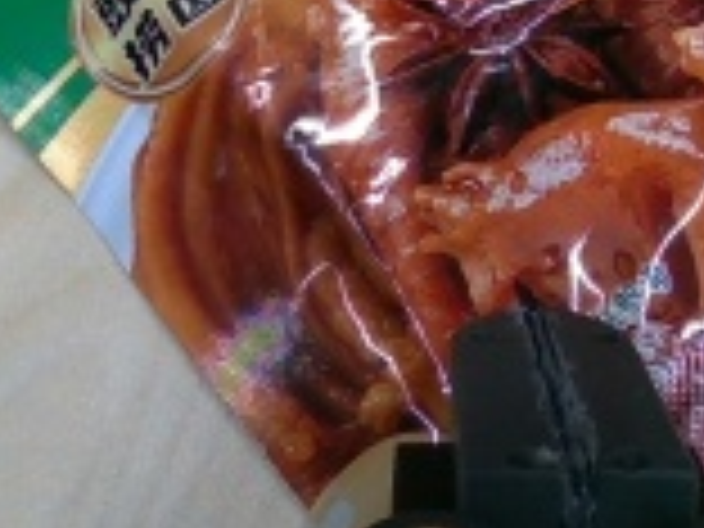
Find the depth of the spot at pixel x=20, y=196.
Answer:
132 mm
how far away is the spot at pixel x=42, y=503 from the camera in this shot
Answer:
115 mm
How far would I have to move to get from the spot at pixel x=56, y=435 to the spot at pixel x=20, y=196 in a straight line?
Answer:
33 mm
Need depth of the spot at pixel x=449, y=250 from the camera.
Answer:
109 mm
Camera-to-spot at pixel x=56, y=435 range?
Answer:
118 mm
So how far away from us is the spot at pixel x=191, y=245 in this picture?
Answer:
120 mm
